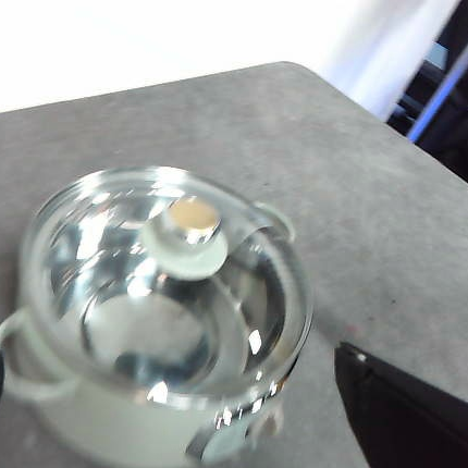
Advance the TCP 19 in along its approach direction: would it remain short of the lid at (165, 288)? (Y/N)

N.

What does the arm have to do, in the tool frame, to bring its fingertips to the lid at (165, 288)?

Left by 0.2 in, then down by 5.5 in, then forward by 14.5 in.

